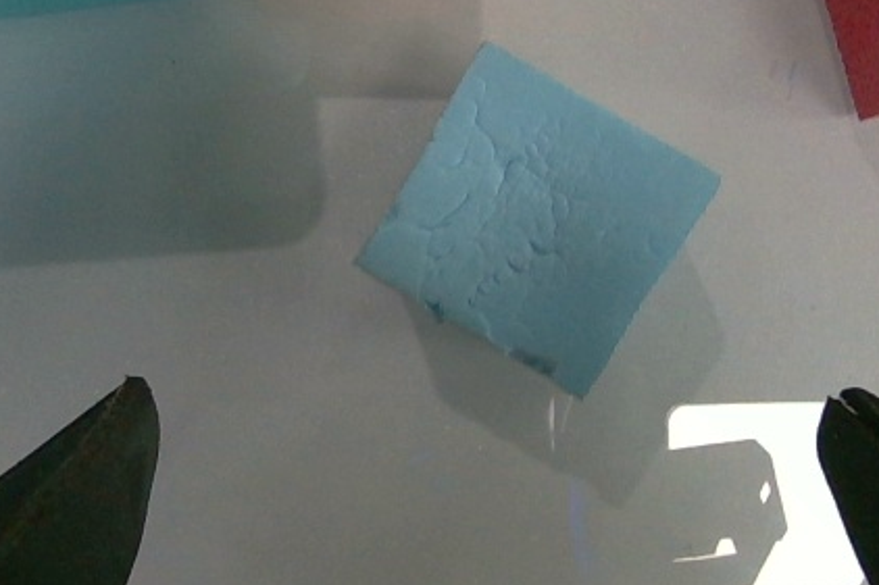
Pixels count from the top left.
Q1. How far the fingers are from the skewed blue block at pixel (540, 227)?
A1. 8.7 centimeters

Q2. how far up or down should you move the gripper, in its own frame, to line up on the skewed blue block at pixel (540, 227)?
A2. 2.0 centimeters down

